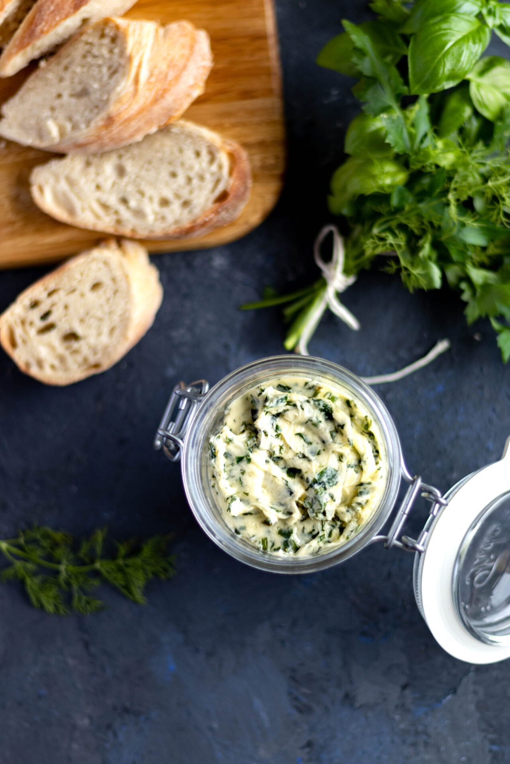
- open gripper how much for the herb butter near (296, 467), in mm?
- Around 69 millimetres across.
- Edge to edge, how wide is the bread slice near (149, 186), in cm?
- 4.9 centimetres
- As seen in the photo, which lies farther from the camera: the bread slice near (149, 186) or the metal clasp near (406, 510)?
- The more distant is the bread slice.
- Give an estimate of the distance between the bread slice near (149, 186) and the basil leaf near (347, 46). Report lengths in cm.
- Looks like 11.3 centimetres.
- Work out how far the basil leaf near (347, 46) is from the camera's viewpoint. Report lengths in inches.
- Around 12.5 inches.
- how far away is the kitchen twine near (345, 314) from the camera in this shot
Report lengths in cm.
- Somewhere near 36.8 centimetres.
